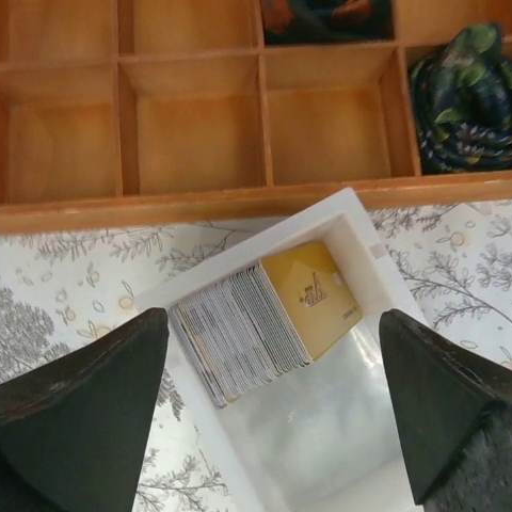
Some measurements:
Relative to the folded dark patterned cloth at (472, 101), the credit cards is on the left in the image.
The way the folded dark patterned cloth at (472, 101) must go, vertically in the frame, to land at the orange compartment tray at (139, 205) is down.
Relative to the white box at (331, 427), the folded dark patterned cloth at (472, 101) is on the right in the image.
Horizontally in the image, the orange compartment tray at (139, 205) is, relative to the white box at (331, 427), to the left.
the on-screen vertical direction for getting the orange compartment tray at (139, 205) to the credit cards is down
